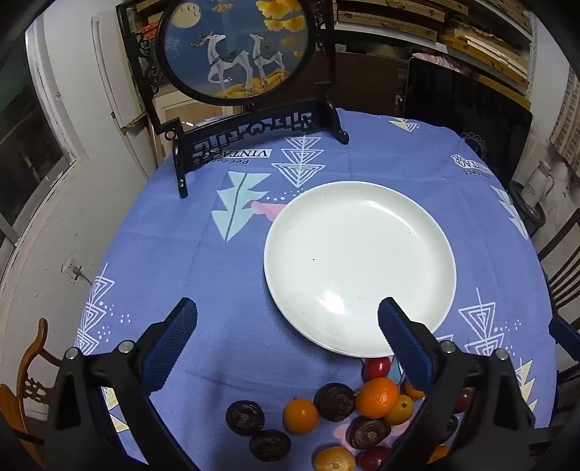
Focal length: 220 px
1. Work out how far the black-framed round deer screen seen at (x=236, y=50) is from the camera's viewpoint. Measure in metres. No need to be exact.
roughly 0.29 m
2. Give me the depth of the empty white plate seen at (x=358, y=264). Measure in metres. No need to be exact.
roughly 0.28 m
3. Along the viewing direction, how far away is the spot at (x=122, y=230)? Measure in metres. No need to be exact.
roughly 0.35 m
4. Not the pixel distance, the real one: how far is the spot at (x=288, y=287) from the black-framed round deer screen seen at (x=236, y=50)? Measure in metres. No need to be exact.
roughly 0.42 m
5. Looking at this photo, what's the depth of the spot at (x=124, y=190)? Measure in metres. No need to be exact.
roughly 1.08 m
